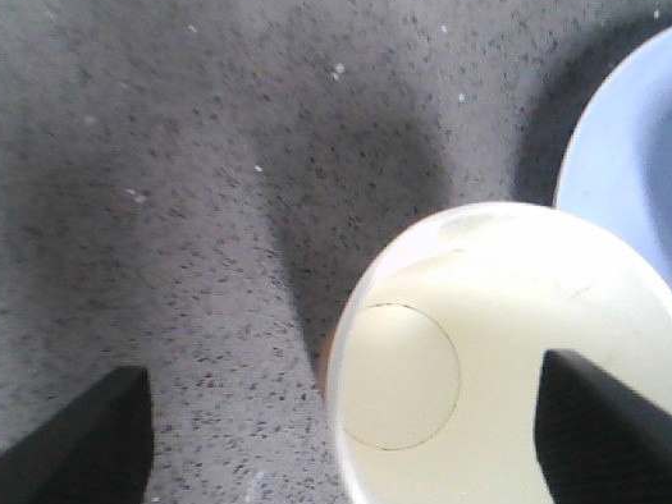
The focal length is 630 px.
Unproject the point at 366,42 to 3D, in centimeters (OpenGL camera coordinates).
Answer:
(1.4, 9.4, -28.2)

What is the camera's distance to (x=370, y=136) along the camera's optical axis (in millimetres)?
276

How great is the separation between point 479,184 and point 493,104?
0.039 m

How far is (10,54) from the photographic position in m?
0.260

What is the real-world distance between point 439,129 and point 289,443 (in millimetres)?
148

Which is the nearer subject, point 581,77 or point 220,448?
point 220,448

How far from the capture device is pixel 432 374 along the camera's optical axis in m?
0.261

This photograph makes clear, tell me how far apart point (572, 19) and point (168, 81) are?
0.619 feet

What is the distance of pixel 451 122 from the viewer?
28.2 centimetres

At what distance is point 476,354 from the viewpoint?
240 mm

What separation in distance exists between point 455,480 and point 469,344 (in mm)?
54

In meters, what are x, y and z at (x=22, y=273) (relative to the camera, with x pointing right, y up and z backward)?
(-0.121, -0.008, -0.248)

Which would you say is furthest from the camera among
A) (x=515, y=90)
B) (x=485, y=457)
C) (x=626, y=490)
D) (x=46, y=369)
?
(x=515, y=90)

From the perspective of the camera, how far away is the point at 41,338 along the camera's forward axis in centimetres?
24.6

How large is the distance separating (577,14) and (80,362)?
26.8 cm

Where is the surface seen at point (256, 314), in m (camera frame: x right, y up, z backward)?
(-0.032, -0.025, -0.258)

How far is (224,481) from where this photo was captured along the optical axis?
247 millimetres

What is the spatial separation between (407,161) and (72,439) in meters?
0.210

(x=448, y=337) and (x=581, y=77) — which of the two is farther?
(x=581, y=77)

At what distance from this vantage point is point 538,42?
0.961 ft

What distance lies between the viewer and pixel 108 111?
0.262 m

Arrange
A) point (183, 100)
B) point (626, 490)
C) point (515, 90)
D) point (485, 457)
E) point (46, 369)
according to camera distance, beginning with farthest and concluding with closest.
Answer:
point (515, 90), point (183, 100), point (46, 369), point (485, 457), point (626, 490)

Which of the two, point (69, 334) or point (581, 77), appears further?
point (581, 77)
